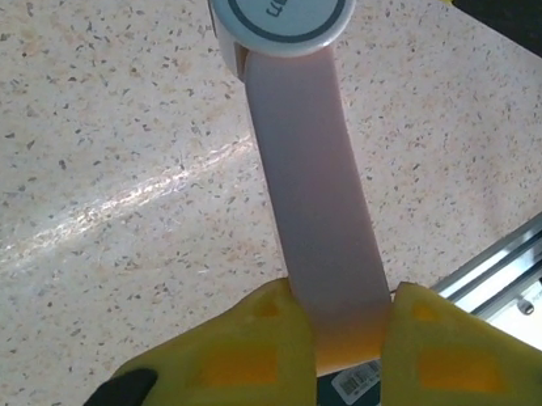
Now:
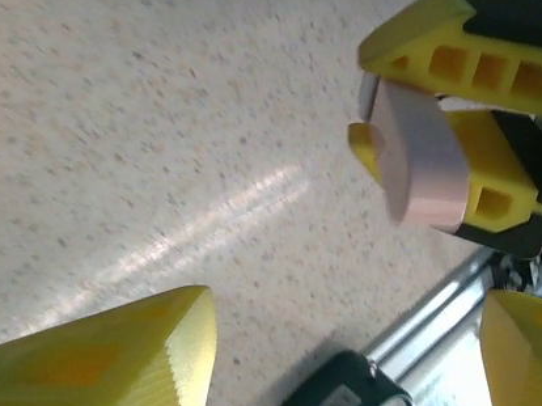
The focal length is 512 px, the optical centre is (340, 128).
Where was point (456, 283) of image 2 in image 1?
[506, 251]
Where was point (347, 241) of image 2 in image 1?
[393, 194]
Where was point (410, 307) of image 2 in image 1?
[453, 272]
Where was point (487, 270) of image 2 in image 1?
[541, 241]
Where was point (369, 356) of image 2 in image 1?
hidden
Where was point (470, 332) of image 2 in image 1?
[515, 304]
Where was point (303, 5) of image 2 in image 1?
out of view
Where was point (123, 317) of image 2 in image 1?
on the gripper
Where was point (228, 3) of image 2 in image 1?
out of view
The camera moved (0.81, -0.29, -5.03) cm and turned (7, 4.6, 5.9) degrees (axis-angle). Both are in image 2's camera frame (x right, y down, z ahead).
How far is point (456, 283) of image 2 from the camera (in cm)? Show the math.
Same point in image 1: (506, 251)
Lens distortion: small
Corrected for the turn = (506, 251) rotated by (-7, -4.6, -5.9) degrees = (482, 299)
Disparity in x = 482 - 456 = 26 px
Pixels from centre = 482 - 340 = 142 px
Depth = (focal length * move right - pixels from centre * move ahead) / disparity = (512 * 0.81 - 142 * (-5.03)) / 26 = (414.72 - (-714.26)) / 26 = 1128.98 / 26 = 43.4 cm
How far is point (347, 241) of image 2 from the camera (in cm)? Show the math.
Same point in image 1: (393, 194)
Lens distortion: small
Corrected for the turn = (393, 194) rotated by (-7, -4.6, -5.9) degrees = (362, 254)
Disparity in x = 362 - 347 = 15 px
Pixels from centre = 362 - 340 = 22 px
Depth = (focal length * move right - pixels from centre * move ahead) / disparity = (512 * 0.81 - 22 * (-5.03)) / 15 = (414.72 - (-110.66)) / 15 = 525.38 / 15 = 35.0 cm
